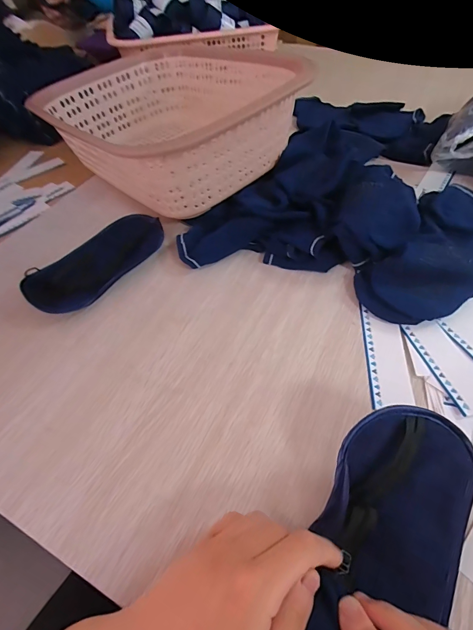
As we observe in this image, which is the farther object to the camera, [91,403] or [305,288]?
[305,288]

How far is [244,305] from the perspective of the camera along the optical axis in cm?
36.1

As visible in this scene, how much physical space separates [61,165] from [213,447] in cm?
66.1

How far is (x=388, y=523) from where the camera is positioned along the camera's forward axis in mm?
216

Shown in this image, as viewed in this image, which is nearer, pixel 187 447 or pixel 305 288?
pixel 187 447

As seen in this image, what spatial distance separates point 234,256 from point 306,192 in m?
0.113

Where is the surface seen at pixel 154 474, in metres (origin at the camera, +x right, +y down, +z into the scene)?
(-0.064, 0.126, 0.264)

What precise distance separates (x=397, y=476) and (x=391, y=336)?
0.141 m

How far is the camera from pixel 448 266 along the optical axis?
330 millimetres

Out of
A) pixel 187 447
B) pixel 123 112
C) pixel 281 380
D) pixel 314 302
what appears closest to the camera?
pixel 187 447

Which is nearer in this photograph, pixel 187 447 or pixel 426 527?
pixel 426 527

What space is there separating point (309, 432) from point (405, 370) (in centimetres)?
10.6

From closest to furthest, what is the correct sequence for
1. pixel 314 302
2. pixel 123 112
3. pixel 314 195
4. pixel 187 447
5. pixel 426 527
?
pixel 426 527 → pixel 187 447 → pixel 314 302 → pixel 314 195 → pixel 123 112

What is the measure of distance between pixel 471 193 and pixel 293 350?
0.970 ft

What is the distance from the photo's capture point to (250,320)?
1.142ft

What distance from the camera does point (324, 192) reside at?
15.43 inches

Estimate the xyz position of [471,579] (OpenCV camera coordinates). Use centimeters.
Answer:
(14.9, 16.8, 21.2)

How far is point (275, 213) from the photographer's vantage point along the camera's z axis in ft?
1.273

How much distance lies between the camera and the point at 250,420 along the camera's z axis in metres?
0.284

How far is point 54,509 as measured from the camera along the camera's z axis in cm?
25.7

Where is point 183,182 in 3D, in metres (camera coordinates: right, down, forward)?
(-0.058, -0.145, 0.366)

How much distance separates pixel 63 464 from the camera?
279 millimetres

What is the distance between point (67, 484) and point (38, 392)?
9.9 cm
